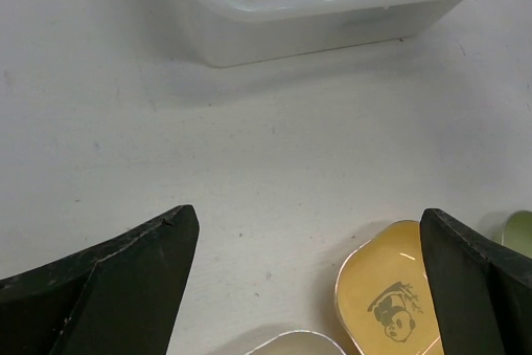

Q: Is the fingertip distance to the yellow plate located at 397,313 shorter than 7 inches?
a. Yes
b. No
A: b.
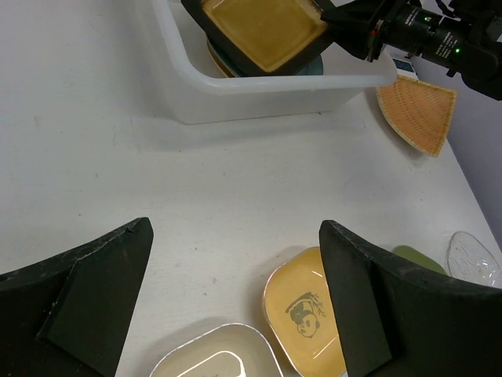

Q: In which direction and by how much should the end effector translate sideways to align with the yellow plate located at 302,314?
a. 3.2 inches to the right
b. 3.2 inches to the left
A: a.
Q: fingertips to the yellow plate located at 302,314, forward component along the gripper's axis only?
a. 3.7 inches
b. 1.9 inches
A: b.
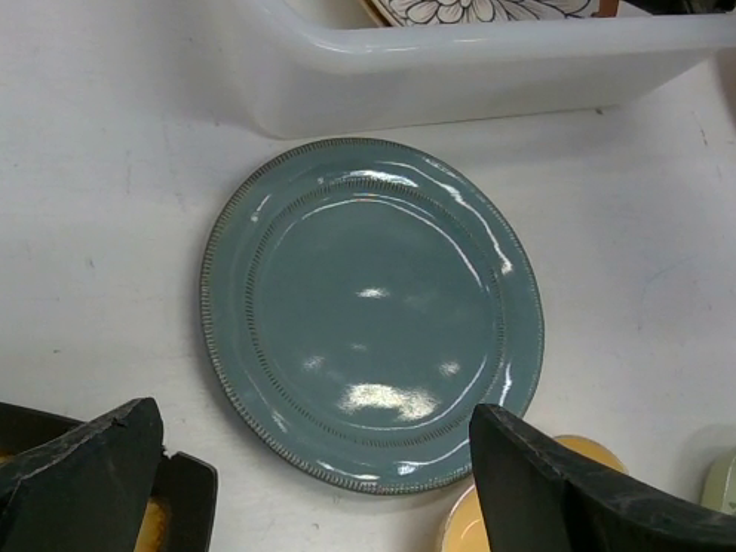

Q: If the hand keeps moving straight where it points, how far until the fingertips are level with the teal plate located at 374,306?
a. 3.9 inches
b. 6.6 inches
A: b.
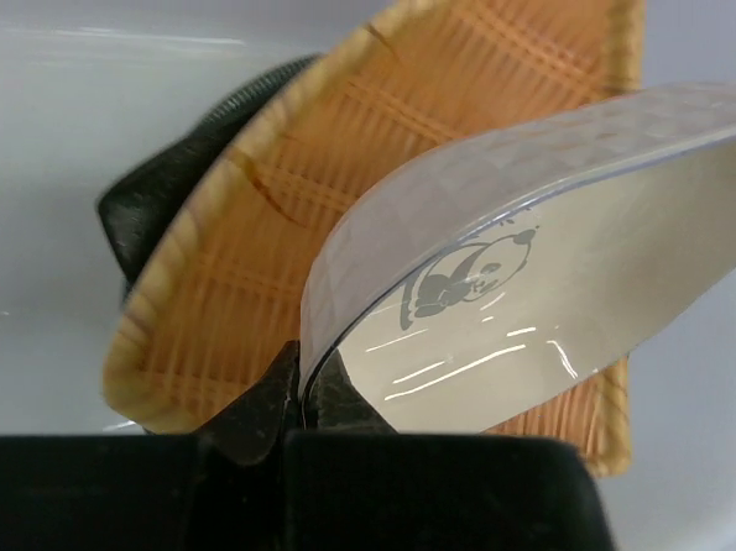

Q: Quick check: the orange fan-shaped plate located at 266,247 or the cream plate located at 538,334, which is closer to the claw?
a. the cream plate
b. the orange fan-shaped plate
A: b.
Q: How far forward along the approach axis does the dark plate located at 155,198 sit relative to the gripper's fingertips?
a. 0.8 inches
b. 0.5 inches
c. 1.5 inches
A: c.
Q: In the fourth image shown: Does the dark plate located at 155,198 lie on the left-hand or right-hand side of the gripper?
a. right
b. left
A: b.
